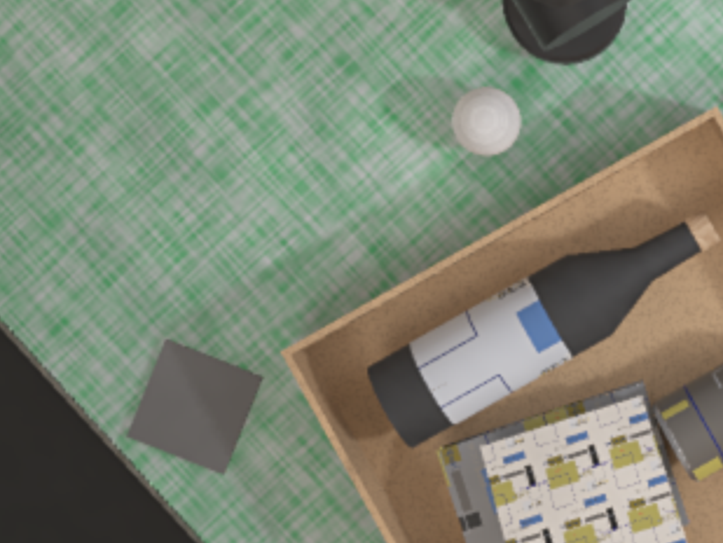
Operator: Say how far the bottle at column 525, row 331 is from pixel column 705, row 235. A rough figure will do. Say it as you would aloud.
Robot: Seventeen centimetres.
Operator: So how far away from us is pixel column 705, row 235 in this picture? A rough figure will do. Say it as you would aloud.
Robot: One hundred forty-seven centimetres.
Operator: Give me the depth of pixel column 260, row 80. A rough figure will do. Say it as you would aloud.
Robot: One hundred fifty-seven centimetres.
